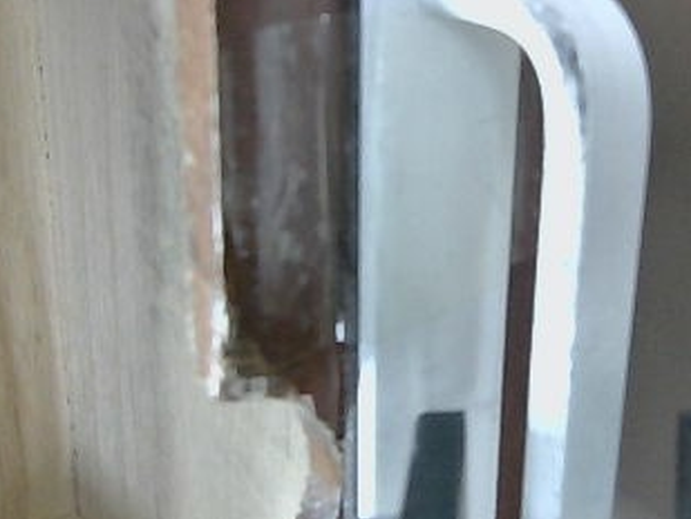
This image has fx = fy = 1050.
Let me check the distance from the surface at x=515, y=408 to the surface at x=457, y=211. 32 mm
Let me check the distance from the surface at x=235, y=61 to the surface at x=99, y=354. 189 mm
Let me check the distance from the surface at x=1, y=419 to the surface at x=426, y=77. 217 mm
Report the depth difference of the surface at x=99, y=354 with respect to the surface at x=426, y=77. 166 mm
